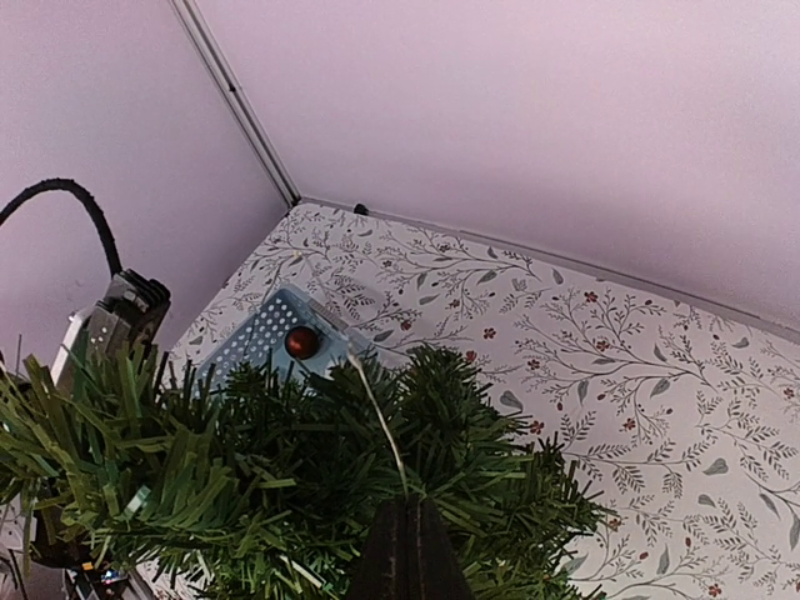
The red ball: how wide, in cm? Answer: 4.8cm
